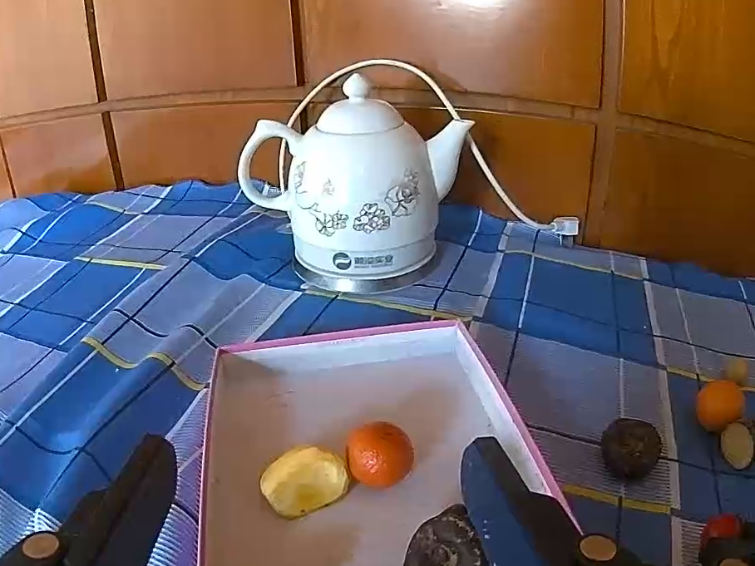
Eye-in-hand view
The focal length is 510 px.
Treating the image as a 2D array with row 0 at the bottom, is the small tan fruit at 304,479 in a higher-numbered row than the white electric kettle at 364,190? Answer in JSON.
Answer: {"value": "no"}
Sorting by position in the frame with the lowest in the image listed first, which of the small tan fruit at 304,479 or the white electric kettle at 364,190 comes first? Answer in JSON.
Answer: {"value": "the small tan fruit"}
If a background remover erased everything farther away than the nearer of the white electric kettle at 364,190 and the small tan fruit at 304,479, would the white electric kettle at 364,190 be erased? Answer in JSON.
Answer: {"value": "yes"}
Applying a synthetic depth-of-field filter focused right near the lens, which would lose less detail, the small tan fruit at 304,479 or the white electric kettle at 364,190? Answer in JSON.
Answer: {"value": "the small tan fruit"}
